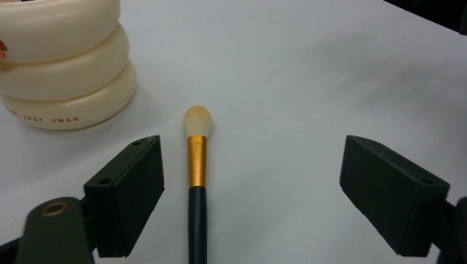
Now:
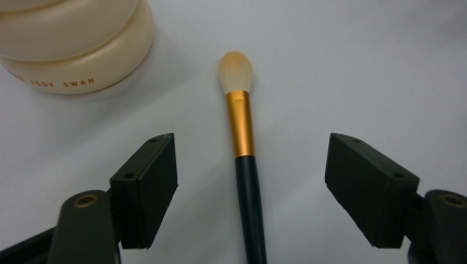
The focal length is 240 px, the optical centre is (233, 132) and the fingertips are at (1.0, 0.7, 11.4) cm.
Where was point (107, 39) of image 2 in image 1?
[96, 87]
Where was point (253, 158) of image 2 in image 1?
[204, 190]
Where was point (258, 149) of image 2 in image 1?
[210, 183]
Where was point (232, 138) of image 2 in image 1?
[189, 172]
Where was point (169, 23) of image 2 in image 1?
[149, 82]
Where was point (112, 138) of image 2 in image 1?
[84, 168]
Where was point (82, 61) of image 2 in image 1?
[71, 103]
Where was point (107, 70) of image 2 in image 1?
[91, 112]
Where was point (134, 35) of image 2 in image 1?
[119, 87]
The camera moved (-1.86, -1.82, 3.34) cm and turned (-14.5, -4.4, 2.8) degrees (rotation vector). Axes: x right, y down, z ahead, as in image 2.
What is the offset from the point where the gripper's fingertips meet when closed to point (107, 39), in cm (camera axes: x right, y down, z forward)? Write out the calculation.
In image 1: (96, 87)
Lens distortion: small
Without the rotation = (96, 87) rotated by (14.5, 4.4, -2.8) degrees = (106, 30)
Shift in y = 30 - 39 = -9 px, too small to triangulate
Depth ≈ 13.9 cm
Right of the camera ≈ -7.4 cm
Down from the camera ≈ -5.5 cm
Offset = (right, down, depth) - fingertips = (-7.4, -5.5, 13.9) - (1.0, 0.7, 11.4) = (-8.4, -6.2, 2.5) cm
Between the fingers? no
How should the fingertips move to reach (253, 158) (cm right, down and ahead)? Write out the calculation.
In image 1: (204, 190)
Lens distortion: small
Without the rotation = (204, 190) rotated by (14.5, 4.4, -2.8) degrees = (225, 129)
Shift in y = 129 - 158 = -29 px
Pixels from centre = 129 - 132 = -3 px
Depth = (focal length · move down - pixels from centre · move ahead) / shift = (240 · (-1.82) - (-3) · 3.34) / (-29) = (-436.8 - (-10.02)) / (-29) = -426.78 / (-29) = 14.7 cm
Right of the camera = (x - centre x) · depth / focal length = (253 - 233) · 14.7 / 240 = 1.2 cm
Down from the camera = (y - centre y) · depth / focal length = (158 - 132) · 14.7 / 240 = 1.6 cm
Offset = (right, down, depth) - fingertips = (1.2, 1.6, 14.7) - (1.0, 0.7, 11.4) = (0.2, 0.9, 3.3) cm
Between the fingers? no
